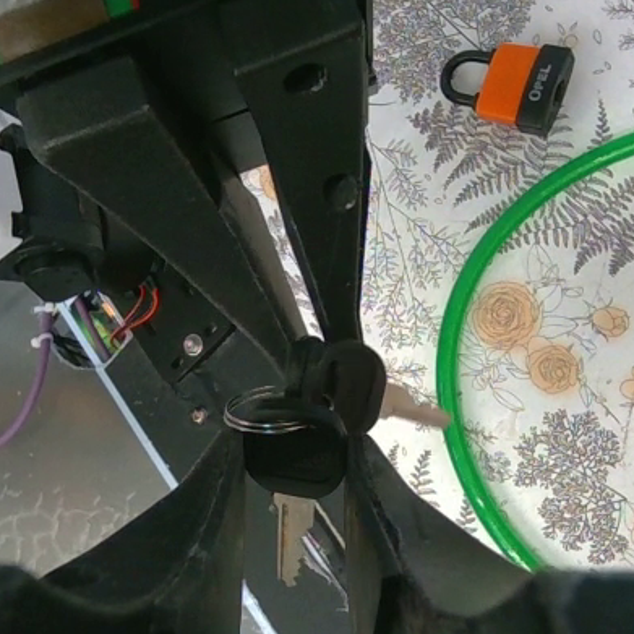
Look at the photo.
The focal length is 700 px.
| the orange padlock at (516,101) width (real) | 4.3 cm |
